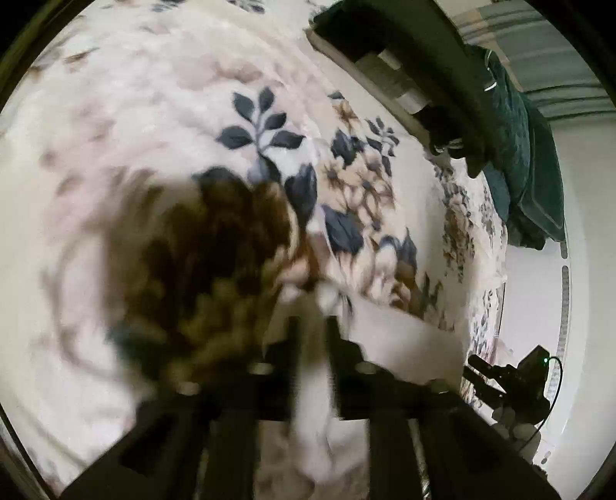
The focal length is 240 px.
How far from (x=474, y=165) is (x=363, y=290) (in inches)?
10.26

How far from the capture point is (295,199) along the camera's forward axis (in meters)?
0.170

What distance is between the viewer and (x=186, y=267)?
0.125m

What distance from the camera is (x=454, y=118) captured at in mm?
202

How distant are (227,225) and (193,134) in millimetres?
67

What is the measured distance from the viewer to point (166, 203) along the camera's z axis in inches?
4.64

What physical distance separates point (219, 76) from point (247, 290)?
16.4cm

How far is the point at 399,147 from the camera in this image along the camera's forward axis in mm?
258

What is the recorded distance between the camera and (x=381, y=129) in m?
0.239

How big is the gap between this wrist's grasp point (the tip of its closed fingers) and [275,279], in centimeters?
4.1

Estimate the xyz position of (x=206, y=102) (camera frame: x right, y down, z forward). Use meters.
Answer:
(-0.072, -0.111, 0.129)

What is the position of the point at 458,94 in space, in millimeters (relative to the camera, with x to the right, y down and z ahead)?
(158, -172, 164)

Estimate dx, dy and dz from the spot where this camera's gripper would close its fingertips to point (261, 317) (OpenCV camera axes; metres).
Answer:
(-0.031, 0.004, 0.020)

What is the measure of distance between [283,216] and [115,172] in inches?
4.68

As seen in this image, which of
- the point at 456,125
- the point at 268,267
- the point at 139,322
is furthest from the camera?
the point at 456,125

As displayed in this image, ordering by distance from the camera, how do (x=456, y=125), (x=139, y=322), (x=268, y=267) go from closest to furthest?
(x=139, y=322)
(x=268, y=267)
(x=456, y=125)

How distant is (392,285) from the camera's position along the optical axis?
23.5 cm

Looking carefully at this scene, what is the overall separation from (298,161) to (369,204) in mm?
84

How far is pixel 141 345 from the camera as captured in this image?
105mm

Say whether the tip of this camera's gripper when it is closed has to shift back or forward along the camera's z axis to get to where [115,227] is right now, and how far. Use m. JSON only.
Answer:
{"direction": "back", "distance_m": 0.031}

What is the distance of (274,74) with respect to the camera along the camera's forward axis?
0.160 metres

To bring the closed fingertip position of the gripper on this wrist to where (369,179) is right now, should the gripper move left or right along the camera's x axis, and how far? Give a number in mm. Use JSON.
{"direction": "right", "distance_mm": 62}

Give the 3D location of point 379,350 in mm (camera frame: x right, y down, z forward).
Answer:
(51, 66, 154)

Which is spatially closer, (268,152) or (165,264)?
(165,264)

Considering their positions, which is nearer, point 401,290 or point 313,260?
point 313,260

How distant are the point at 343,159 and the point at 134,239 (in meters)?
0.179
